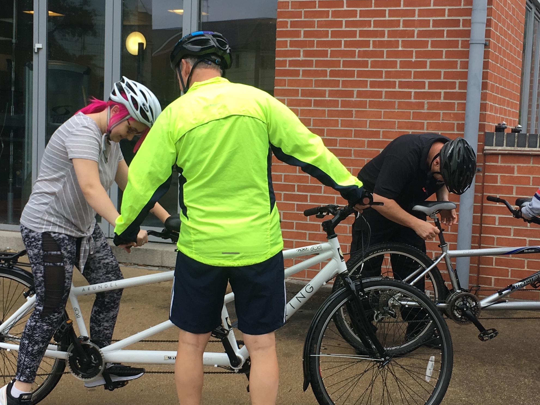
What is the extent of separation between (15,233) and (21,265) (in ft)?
14.0

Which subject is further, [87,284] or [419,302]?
[87,284]

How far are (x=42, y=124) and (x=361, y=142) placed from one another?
3.55 metres

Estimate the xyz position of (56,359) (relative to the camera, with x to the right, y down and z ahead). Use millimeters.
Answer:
(-1102, 811, 4012)

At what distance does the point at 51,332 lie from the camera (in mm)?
3816

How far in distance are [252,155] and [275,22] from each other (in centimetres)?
431

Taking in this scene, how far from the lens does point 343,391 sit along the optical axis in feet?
13.2

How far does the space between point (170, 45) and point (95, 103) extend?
3.95 metres

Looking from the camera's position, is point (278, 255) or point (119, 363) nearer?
point (278, 255)

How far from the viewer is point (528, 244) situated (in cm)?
618

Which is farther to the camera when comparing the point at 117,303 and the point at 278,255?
the point at 117,303

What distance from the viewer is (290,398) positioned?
170 inches

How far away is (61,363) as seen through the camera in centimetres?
402

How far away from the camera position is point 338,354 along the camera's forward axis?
12.2 ft

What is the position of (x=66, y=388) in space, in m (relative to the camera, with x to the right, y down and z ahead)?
(-1.18, 1.08, 4.51)

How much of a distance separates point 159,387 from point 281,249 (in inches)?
63.4

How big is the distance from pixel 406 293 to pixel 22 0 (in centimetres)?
611

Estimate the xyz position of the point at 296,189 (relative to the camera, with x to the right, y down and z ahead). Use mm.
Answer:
(237, -119, 6940)

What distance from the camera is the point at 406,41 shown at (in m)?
6.50

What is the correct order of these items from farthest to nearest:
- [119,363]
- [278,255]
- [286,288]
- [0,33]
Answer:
1. [0,33]
2. [286,288]
3. [119,363]
4. [278,255]

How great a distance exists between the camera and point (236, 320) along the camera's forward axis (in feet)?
11.7

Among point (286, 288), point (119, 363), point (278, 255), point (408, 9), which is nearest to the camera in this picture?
point (278, 255)

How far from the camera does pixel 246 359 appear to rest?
3.66 m
